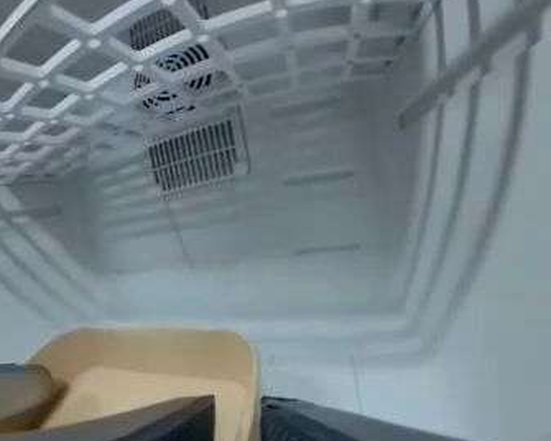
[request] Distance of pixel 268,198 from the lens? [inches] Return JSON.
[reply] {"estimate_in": 8.7}
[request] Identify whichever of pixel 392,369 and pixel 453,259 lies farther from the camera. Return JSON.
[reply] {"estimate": "pixel 392,369"}
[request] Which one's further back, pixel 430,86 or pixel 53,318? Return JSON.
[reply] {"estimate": "pixel 53,318"}
